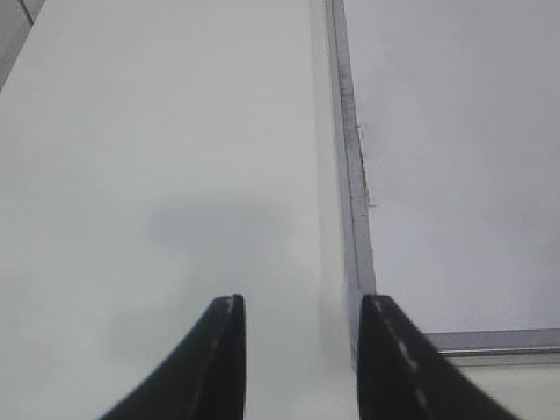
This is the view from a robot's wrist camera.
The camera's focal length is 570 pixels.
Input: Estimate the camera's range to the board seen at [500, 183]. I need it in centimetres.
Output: About 40.1 cm.
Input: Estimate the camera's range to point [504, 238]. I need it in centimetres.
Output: About 37.4 cm.
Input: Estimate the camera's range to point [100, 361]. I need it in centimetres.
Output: About 35.6 cm.
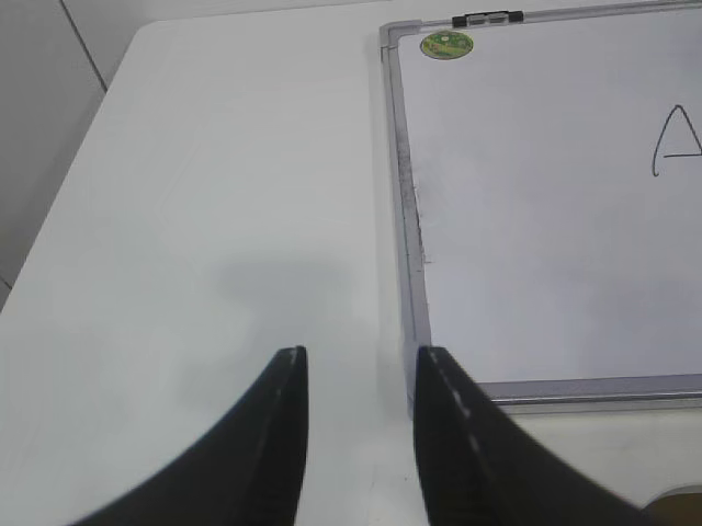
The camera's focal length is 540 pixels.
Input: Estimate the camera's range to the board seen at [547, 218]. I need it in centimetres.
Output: About 41.9 cm.
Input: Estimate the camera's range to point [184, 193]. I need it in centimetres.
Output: About 48.2 cm.
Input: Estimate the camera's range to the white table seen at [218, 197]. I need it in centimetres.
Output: About 47.4 cm.
